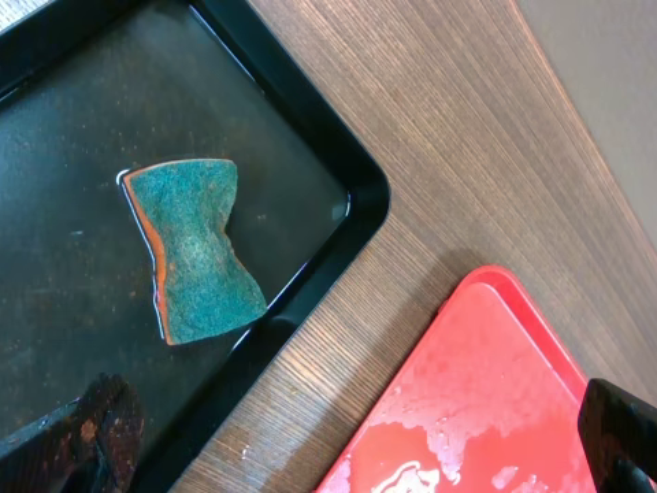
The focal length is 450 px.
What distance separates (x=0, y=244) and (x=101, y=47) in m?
0.11

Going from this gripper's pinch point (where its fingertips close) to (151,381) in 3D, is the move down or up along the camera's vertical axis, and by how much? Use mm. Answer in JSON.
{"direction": "down", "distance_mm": 40}

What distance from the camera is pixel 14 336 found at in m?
0.22

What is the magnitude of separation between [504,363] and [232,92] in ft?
1.01

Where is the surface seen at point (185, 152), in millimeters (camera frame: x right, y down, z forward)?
(-81, -54, 260)

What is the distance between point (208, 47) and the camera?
26.7cm

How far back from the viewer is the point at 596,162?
454 millimetres

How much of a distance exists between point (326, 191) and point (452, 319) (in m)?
0.15

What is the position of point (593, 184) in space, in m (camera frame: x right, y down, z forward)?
(0.281, -0.066, 0.451)

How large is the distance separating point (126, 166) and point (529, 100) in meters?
0.35

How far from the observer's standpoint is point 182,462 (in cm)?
23.3

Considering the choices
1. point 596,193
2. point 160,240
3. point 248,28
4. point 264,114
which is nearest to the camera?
point 160,240

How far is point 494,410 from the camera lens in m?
0.37

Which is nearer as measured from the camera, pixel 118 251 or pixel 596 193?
pixel 118 251

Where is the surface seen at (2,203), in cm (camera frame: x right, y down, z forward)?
(-15.5, -2.1, 22.1)

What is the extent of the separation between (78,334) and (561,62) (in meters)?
0.45

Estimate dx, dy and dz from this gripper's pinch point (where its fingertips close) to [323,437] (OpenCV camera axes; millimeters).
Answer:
(-9, 95, 205)

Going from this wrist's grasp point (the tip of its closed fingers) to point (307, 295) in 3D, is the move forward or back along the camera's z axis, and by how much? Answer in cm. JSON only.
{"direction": "forward", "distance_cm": 17.5}

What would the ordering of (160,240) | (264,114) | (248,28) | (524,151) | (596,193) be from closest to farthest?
(160,240) < (248,28) < (264,114) < (524,151) < (596,193)

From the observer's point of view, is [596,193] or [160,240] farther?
[596,193]

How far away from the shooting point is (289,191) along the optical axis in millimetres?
288

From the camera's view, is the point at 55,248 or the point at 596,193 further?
the point at 596,193

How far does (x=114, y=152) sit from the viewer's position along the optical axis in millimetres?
243

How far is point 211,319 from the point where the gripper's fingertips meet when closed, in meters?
0.15

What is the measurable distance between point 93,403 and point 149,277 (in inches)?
6.84

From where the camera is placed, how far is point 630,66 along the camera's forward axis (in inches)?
14.54

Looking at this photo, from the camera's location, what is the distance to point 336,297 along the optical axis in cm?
30.6
